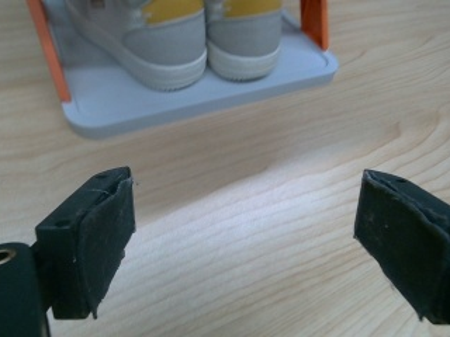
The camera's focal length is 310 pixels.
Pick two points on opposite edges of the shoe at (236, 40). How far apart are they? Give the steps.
True span ≈ 5.7 cm
Edge pixels: (207, 40), (280, 40)
Span in the image = 280 - 207 = 73 px
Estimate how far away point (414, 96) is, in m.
0.288
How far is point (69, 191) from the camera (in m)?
0.188
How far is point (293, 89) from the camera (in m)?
0.267
